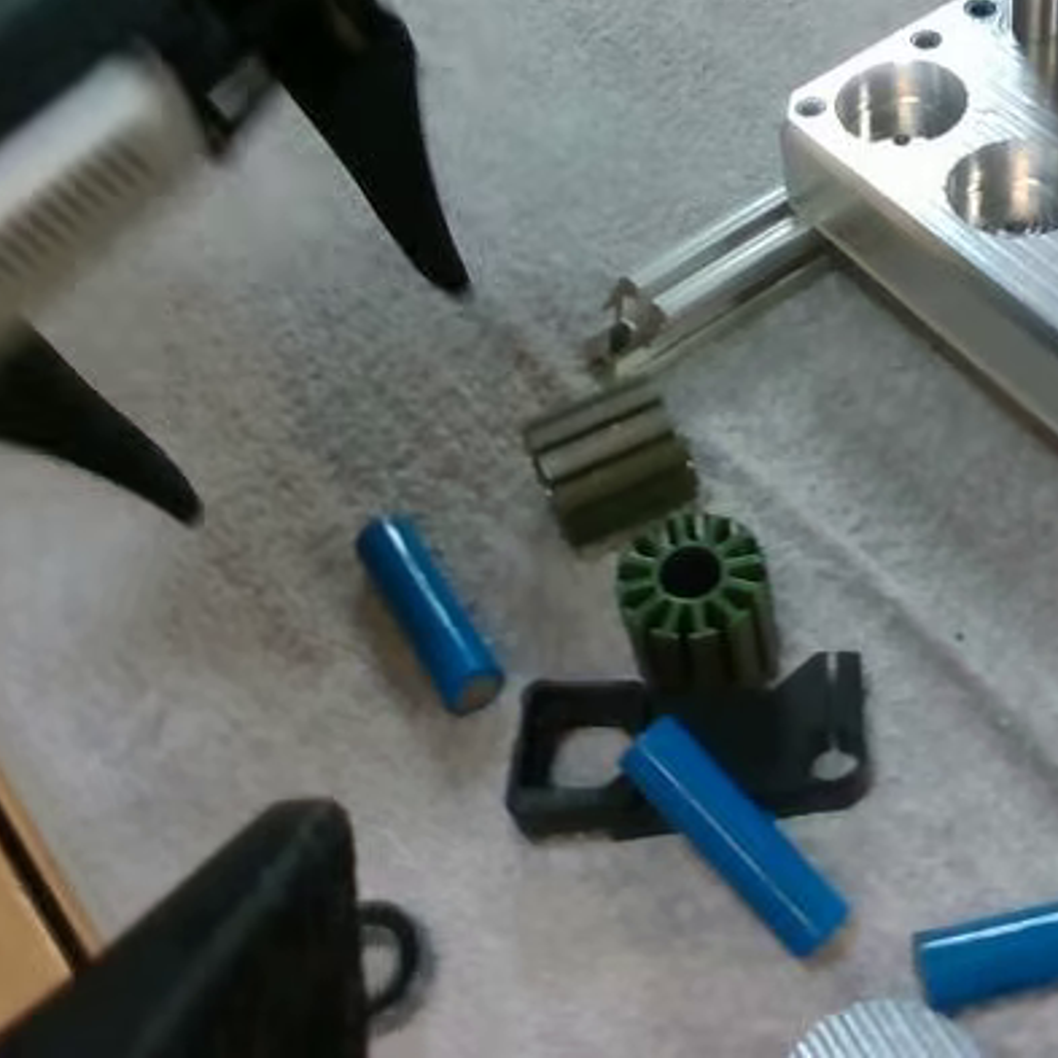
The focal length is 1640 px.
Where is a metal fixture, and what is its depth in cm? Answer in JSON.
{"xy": [609, 453], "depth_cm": 46.4}
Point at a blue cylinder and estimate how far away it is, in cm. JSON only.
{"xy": [693, 795], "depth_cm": 40.2}
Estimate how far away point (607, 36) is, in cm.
64.1
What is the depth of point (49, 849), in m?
0.443
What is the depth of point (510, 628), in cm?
46.7
